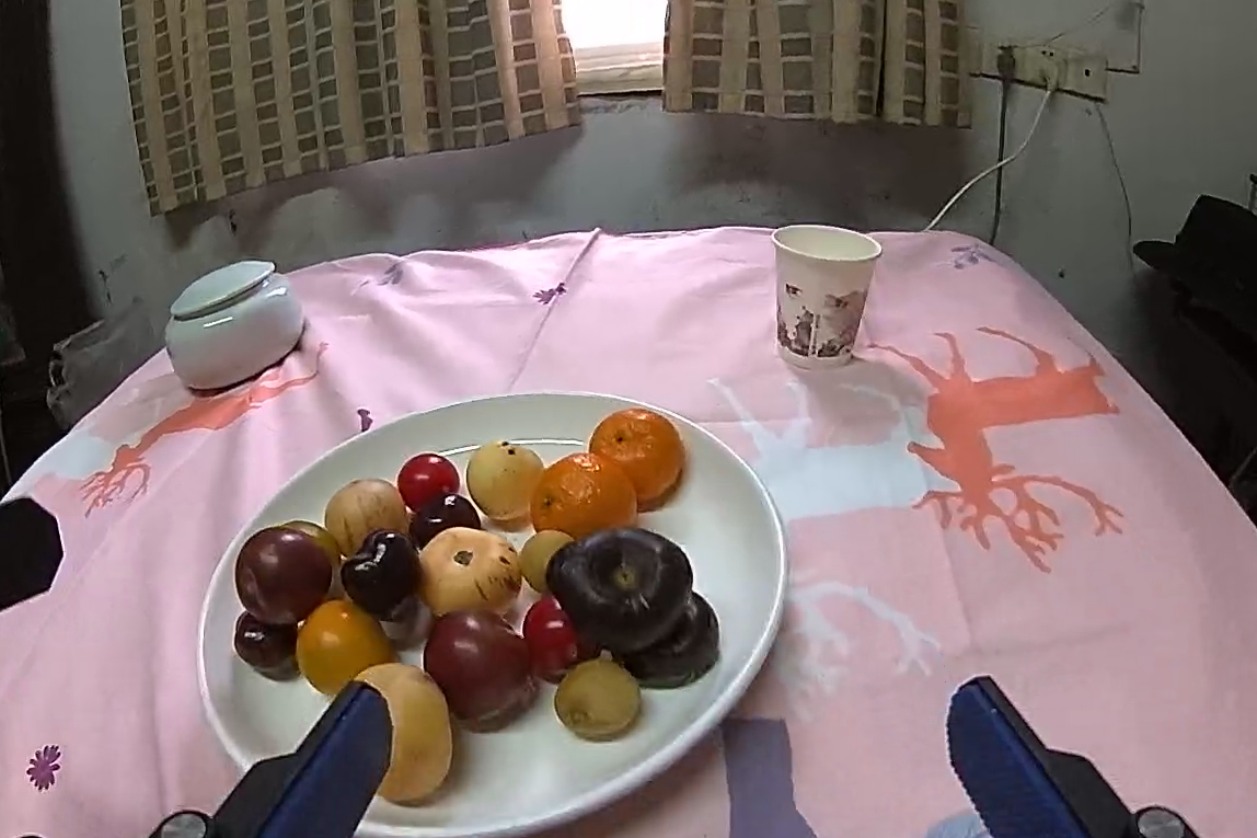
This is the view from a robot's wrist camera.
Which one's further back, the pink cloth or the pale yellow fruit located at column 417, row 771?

the pink cloth

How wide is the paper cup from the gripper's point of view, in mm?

58 millimetres

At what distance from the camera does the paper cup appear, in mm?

389 millimetres

